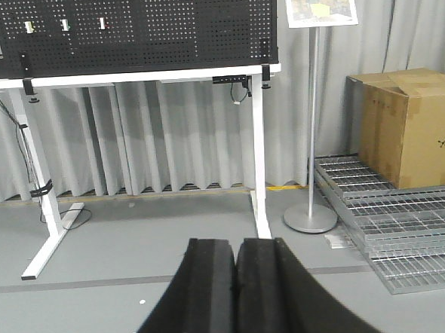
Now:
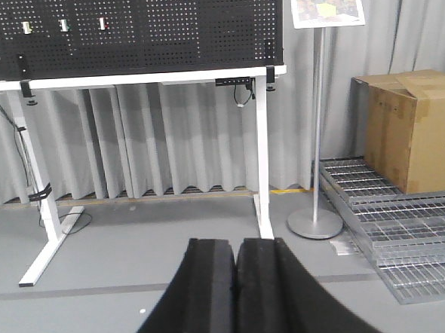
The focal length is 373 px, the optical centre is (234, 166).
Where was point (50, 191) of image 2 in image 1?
[51, 187]
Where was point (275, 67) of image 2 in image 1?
[270, 65]
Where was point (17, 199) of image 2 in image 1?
[18, 196]
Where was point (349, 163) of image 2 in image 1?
[344, 159]
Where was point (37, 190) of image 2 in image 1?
[38, 187]
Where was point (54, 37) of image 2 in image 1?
[56, 36]
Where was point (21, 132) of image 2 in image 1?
[23, 130]
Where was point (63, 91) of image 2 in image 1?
[63, 89]
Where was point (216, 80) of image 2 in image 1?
[213, 78]
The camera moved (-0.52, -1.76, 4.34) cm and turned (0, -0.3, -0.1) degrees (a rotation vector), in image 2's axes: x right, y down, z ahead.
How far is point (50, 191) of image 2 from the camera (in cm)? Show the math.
Match in image 1: (51, 187)
Lens distortion: small
Without the rotation = (51, 187) rotated by (0, 0.3, 0.1) degrees = (53, 187)
Disparity in y = 187 - 191 = -4 px, too small to triangulate
Depth by eye ≈ 178.2 cm
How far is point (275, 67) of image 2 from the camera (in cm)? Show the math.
Match in image 1: (270, 65)
Lens distortion: small
Without the rotation = (270, 65) rotated by (0, 0.3, 0.1) degrees = (272, 65)
Disparity in x = 272 - 275 = -3 px, too small to triangulate
Depth by eye ≈ 133.8 cm
